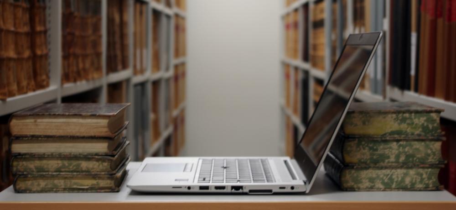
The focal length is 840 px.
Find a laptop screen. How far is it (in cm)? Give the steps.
Pixel: (333, 104)
Opposite edges: (303, 171), (365, 36)
Size in pixels = sqrt((365 - 303)**2 + (171 - 36)**2) = 149 px
Physical size ~ 19.6 cm
Distance = focal length * physical size / size in pixels = 840 * 19.6 / 149 = 110.5 cm
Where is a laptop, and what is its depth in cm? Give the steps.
Pixel: (269, 167)
Opposite edges: (137, 191), (380, 37)
Size in pixels = sqrt((380 - 137)**2 + (191 - 37)**2) = 288 px
Physical size ~ 37.0 cm
Distance = focal length * physical size / size in pixels = 840 * 37.0 / 288 = 107.9 cm
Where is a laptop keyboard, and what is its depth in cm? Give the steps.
Pixel: (235, 171)
Opposite edges: (199, 171), (272, 171)
Size in pixels = 272 - 199 = 73 px
Physical size ~ 9.5 cm
Distance = focal length * physical size / size in pixels = 840 * 9.5 / 73 = 109.3 cm
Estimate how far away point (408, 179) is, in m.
1.050
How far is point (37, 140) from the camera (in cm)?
104.4
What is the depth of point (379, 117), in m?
1.058
